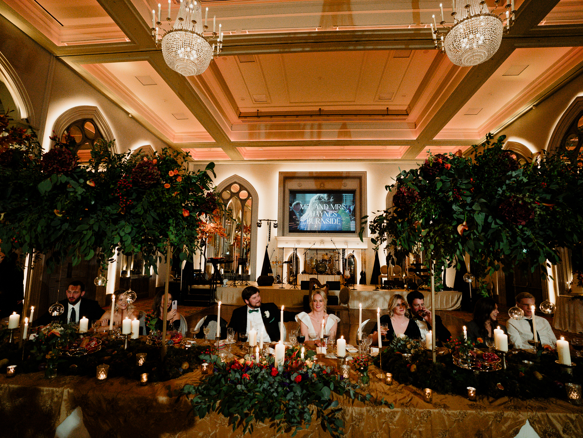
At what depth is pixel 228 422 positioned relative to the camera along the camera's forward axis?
138cm

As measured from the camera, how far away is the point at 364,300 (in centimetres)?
838

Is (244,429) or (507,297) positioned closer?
(244,429)

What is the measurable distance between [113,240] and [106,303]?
740cm

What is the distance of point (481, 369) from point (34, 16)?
7.63m

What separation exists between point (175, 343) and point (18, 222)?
121 cm

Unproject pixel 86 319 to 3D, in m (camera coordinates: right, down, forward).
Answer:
(-1.37, 0.67, 2.08)

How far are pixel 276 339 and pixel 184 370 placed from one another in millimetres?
1500

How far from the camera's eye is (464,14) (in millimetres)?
3638

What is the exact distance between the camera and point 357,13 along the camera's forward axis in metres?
4.91

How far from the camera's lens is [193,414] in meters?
1.55

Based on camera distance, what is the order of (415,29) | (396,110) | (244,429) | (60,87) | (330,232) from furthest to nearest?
(330,232)
(396,110)
(60,87)
(415,29)
(244,429)

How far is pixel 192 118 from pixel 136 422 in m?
8.64

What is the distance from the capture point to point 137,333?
7.21 ft

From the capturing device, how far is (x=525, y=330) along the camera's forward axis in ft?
9.48

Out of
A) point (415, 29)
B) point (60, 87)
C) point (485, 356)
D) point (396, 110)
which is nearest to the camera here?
point (485, 356)

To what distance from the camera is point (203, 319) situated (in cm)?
312

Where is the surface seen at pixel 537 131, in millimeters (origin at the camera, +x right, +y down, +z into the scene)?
(5677, -2008, 6947)

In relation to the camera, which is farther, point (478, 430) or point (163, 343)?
point (163, 343)

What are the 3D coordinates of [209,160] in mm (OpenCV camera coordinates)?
(-3163, -2274, 11948)

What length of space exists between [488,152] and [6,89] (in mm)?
6878

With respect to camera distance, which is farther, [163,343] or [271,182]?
[271,182]

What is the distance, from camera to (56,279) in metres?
7.29
